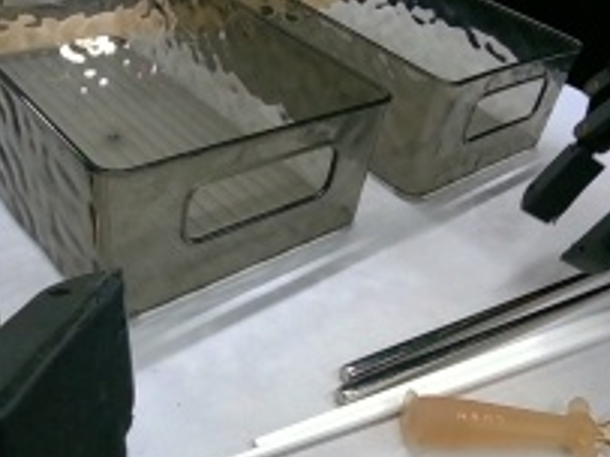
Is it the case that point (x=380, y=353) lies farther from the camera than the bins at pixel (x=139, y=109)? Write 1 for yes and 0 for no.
0
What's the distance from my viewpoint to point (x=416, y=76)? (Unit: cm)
34.9 cm
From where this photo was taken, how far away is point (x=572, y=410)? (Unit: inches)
10.2 in
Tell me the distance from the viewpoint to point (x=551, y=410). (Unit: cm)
27.2 cm
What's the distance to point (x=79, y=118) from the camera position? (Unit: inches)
15.4 in
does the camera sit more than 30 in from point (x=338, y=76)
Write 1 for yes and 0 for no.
0
